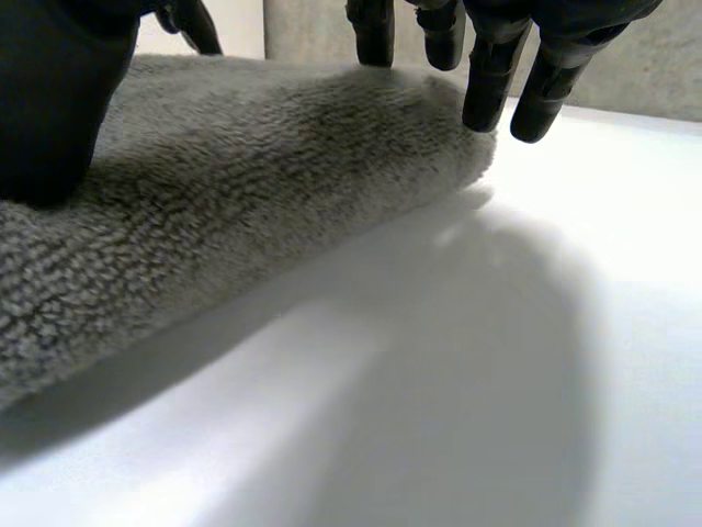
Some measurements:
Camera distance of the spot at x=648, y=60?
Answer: about 54.6 cm
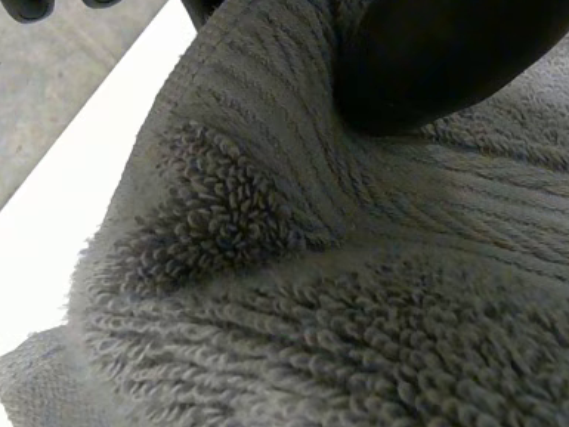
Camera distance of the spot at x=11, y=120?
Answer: about 55.4 cm
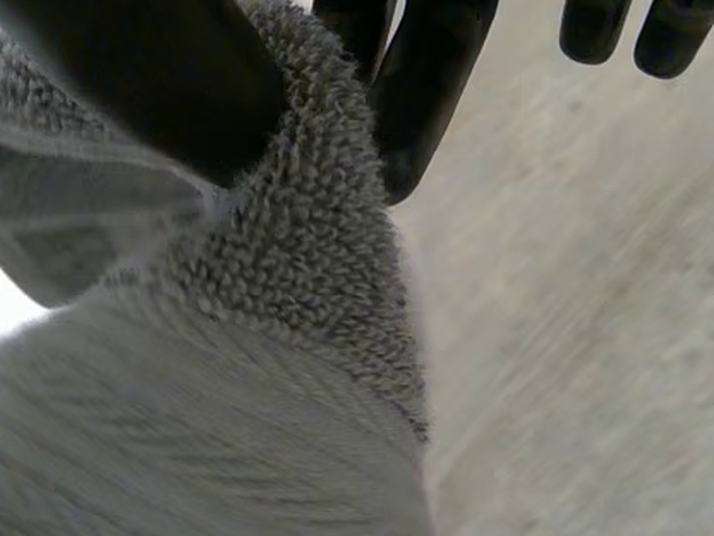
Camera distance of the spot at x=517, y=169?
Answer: about 70.2 cm
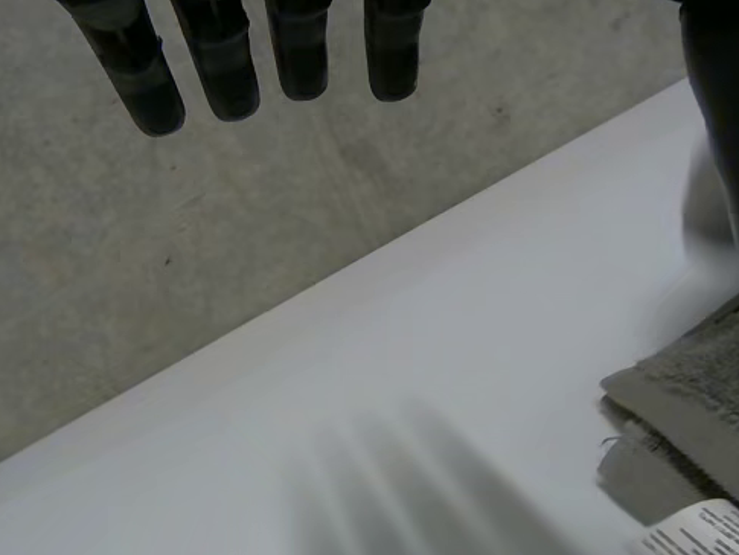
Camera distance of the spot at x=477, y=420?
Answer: about 30.8 cm
